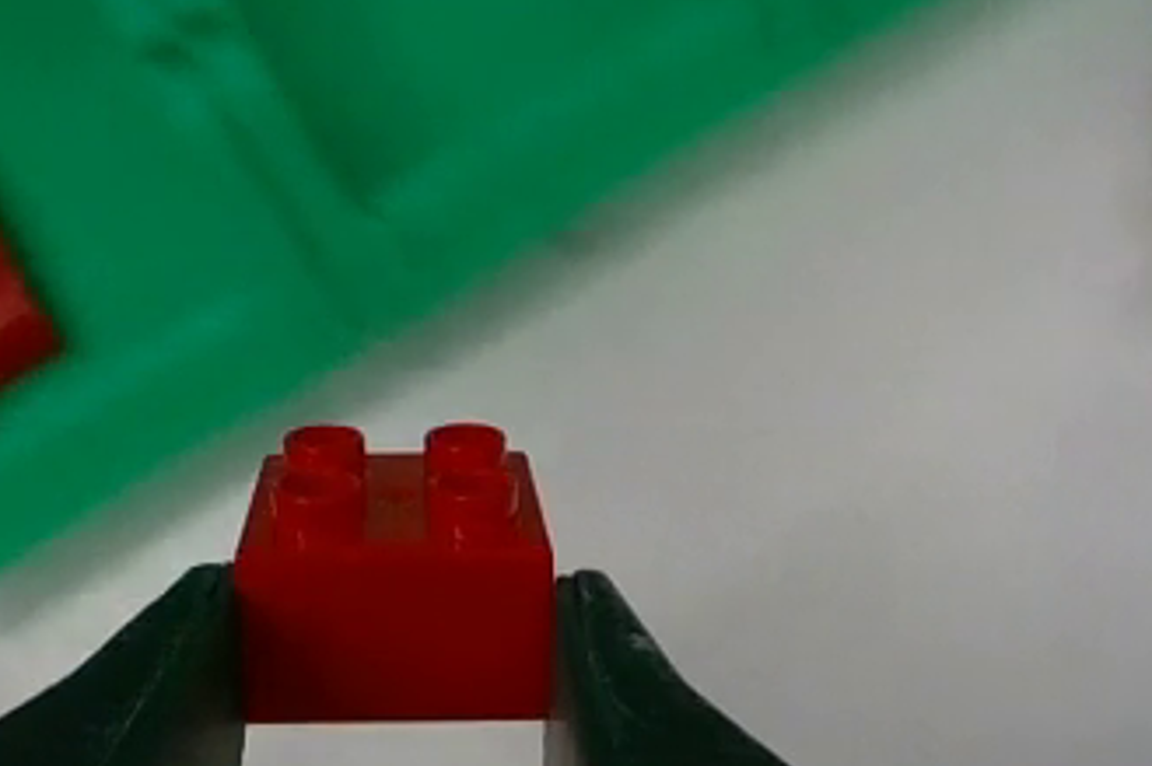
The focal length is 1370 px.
Measured side to side, is the small red block at [393, 575] larger than 1.8 cm? Answer yes or no.
yes
